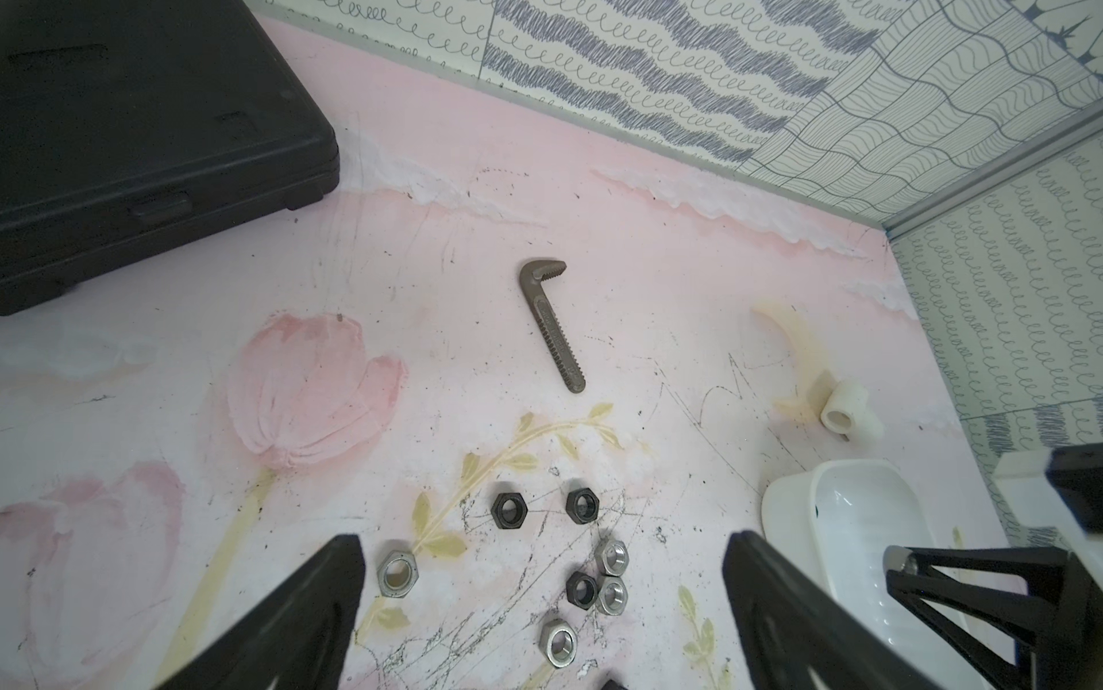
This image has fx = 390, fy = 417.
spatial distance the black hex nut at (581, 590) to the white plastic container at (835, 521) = 33.0 centimeters
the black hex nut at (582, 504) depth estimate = 34.5 centimeters
